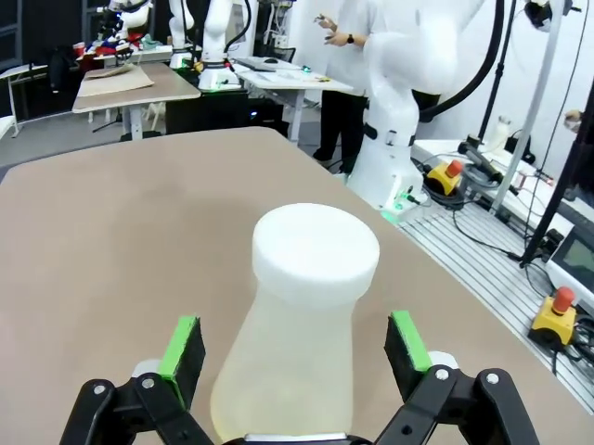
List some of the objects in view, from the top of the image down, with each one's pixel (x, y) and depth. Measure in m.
brown paper sheet: [132, 78], 1.603 m
white plastic bottle: [497, 143], 1.178 m
white monitor device: [572, 265], 0.584 m
white plastic bottle: [288, 370], 0.139 m

